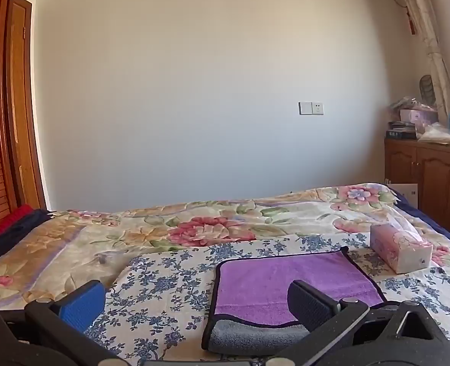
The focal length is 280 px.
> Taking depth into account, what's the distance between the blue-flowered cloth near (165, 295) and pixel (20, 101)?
1.64 m
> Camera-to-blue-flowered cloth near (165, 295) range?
0.42 m
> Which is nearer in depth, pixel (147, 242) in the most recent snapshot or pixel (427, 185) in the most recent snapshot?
pixel (147, 242) in the most recent snapshot
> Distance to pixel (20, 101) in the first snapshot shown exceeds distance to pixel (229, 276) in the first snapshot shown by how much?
0.89 m
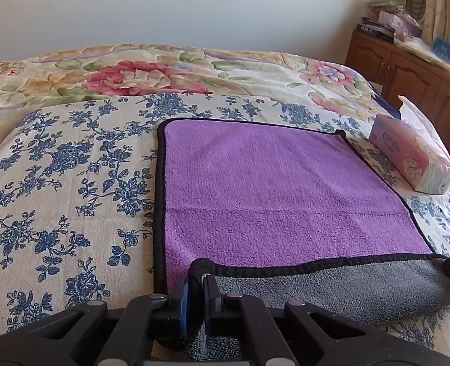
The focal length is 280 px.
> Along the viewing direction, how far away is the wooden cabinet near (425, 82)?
0.98 m
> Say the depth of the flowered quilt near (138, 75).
0.53 m
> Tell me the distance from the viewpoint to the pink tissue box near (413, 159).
0.32 m
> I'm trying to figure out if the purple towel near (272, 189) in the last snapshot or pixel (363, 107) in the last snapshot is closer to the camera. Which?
the purple towel near (272, 189) in the last snapshot
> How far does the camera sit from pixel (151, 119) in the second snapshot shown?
0.33 m
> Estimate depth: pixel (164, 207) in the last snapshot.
0.20 m
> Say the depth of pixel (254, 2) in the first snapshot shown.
1.50 m
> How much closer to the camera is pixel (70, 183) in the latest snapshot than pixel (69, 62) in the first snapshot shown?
1.28 m
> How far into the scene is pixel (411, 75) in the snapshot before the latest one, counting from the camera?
1.57 m
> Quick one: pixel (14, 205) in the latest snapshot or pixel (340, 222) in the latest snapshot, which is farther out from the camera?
pixel (340, 222) in the latest snapshot
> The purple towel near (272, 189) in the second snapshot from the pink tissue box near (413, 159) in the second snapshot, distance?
0.23 m
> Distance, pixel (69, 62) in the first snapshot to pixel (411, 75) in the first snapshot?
2.28 m
